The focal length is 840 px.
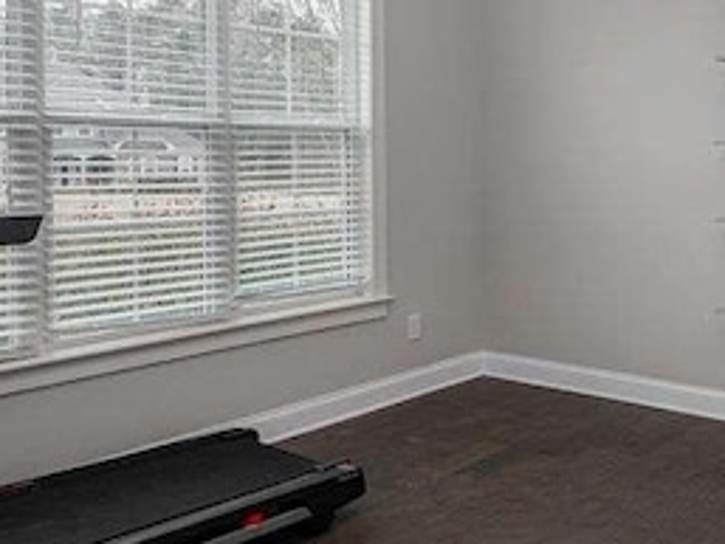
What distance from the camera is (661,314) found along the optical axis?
4067mm

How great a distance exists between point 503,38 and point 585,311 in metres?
1.59

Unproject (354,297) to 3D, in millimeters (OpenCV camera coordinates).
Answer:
(-18, 107, 4190)

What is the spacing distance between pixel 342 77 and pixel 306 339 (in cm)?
124

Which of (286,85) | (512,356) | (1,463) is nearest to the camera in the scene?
(1,463)

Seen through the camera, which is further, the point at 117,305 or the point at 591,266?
the point at 591,266

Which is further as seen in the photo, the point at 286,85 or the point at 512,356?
the point at 512,356

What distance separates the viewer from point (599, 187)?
167 inches

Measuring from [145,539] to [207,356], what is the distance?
1.12 m

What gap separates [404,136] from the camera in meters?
4.32

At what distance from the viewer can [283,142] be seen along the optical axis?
3864mm

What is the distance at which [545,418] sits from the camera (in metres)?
4.04

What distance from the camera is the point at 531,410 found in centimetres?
417

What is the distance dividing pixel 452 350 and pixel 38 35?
2595 mm

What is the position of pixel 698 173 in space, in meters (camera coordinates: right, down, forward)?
(1.62, -0.47, 3.84)

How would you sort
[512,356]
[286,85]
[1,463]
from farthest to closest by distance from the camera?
[512,356]
[286,85]
[1,463]

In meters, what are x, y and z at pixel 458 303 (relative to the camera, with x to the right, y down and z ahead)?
(0.55, 0.16, 4.68)

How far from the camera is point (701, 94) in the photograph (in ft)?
12.4

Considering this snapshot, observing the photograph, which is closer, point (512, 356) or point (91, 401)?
point (91, 401)

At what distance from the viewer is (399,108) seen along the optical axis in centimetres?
427

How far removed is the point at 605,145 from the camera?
4.20 meters

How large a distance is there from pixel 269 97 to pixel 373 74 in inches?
23.9

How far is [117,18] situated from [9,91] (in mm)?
479
